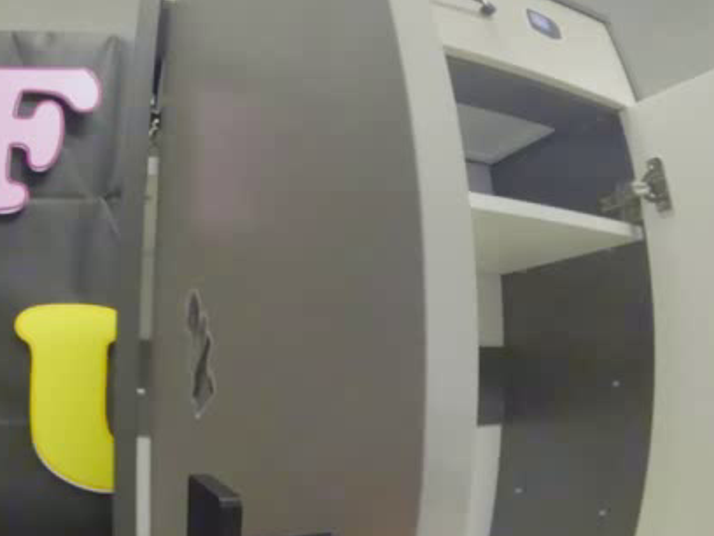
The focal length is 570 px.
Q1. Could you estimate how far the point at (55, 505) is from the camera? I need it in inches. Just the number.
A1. 10.7

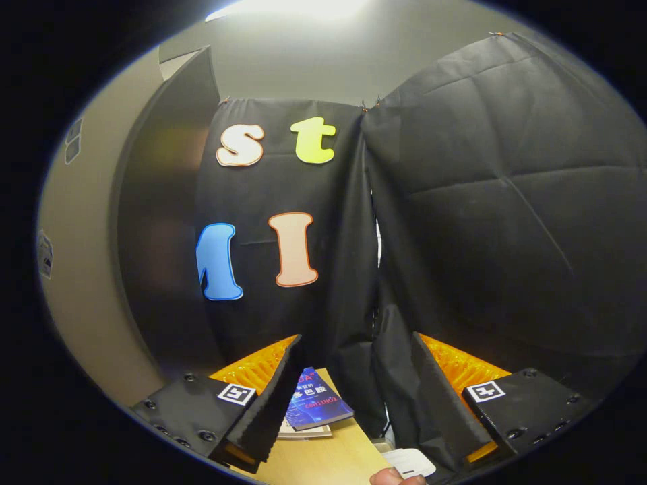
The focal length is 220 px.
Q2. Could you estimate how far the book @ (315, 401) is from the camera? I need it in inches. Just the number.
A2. 16.6

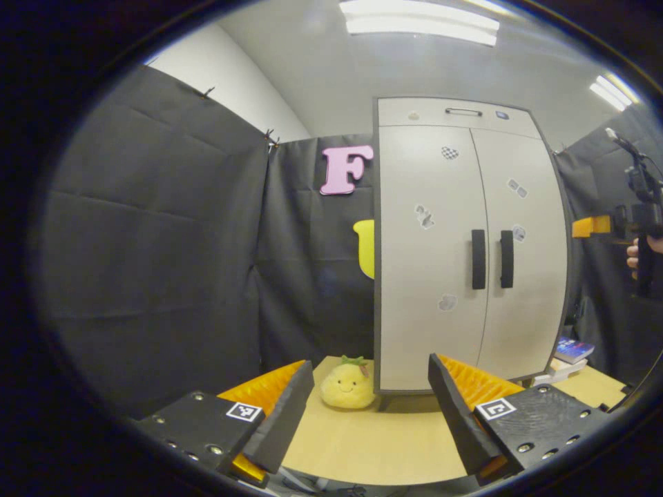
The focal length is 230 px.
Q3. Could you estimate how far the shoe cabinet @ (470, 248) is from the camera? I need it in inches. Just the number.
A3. 17.3

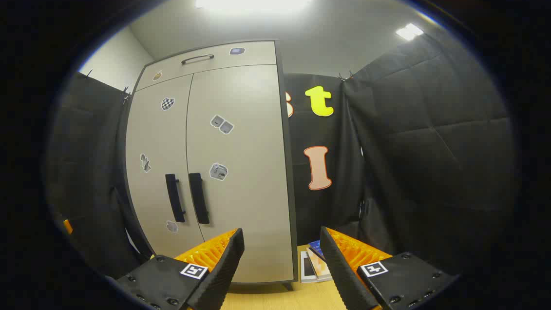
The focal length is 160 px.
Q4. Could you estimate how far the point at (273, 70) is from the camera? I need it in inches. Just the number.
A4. 15.5

